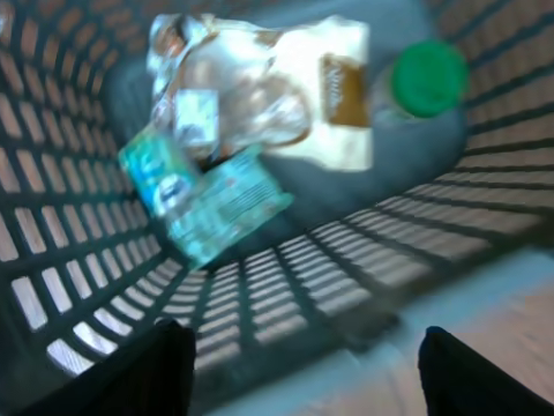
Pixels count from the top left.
In this wrist-camera shot, is the green-capped bottle to the right or the left of the teal packet?
Right
Right or left — which way should the gripper go to line up with the white bag located at 281,86?
Left
Is the basket located at 37,231 found to the left or right of the white bag located at 281,86 in this wrist-cam image?
Left
hey, quick one: if someone slid the white bag located at 281,86 over to the basket located at 37,231, would it be getting closer to the camera or farther from it?
Closer
